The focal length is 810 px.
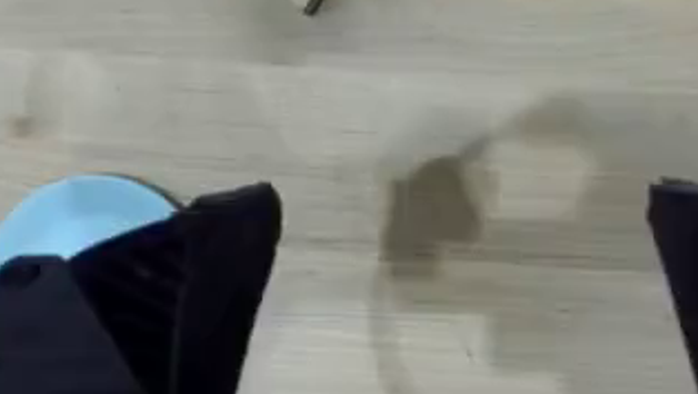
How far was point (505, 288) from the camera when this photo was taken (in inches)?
15.54

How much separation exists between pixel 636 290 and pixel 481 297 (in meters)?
0.08

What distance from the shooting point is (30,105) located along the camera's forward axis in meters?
0.43

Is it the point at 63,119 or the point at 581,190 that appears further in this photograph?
the point at 63,119

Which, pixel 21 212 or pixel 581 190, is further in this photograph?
pixel 21 212

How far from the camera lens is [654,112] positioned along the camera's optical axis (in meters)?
0.38

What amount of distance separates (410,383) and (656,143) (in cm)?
16.8

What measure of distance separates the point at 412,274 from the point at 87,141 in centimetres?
17.6

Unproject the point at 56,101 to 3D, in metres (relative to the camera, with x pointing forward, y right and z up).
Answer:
(0.432, -0.145, 0.049)

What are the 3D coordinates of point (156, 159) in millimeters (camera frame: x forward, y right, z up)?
(423, -95, 19)

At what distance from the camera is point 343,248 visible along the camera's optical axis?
408 millimetres

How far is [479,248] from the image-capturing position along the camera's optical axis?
1.301 ft

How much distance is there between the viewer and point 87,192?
0.42 metres

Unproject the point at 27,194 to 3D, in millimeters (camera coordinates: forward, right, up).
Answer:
(435, -159, 2)

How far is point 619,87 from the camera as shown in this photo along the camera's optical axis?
38.2 cm

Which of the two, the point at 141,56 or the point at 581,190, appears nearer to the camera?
the point at 581,190

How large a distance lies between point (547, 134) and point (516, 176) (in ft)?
0.09

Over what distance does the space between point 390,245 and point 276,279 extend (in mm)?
59

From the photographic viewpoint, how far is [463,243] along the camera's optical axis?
39.8 cm

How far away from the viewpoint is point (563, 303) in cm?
39.0

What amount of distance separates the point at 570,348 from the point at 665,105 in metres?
0.13
